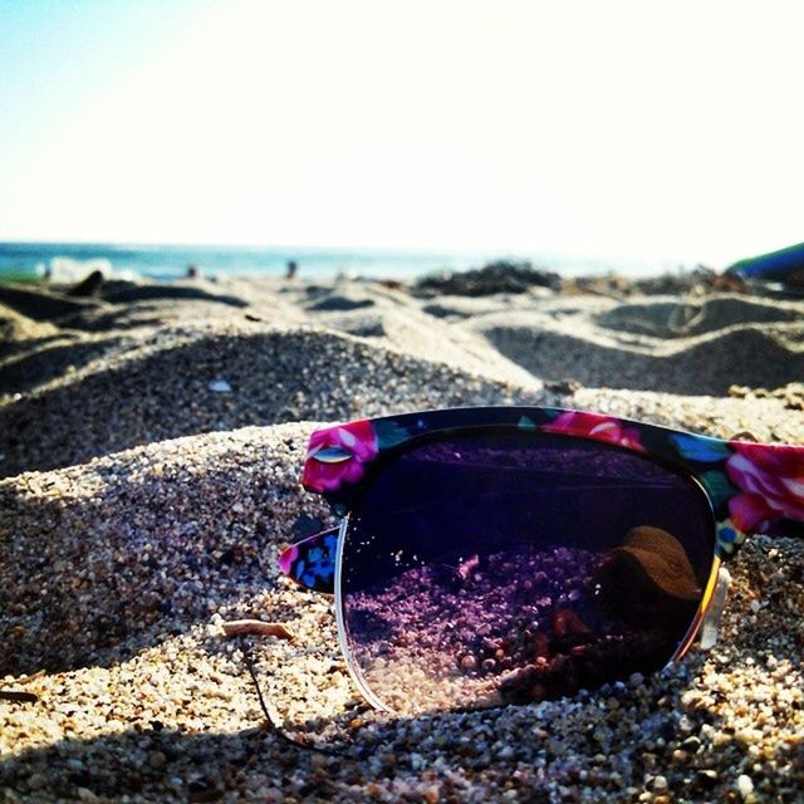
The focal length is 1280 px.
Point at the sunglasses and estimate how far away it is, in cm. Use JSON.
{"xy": [528, 547], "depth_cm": 19.3}
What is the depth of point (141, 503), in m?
0.236
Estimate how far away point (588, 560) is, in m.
0.190
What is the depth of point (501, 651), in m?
0.188
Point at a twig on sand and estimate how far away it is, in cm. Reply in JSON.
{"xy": [254, 628], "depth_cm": 20.9}
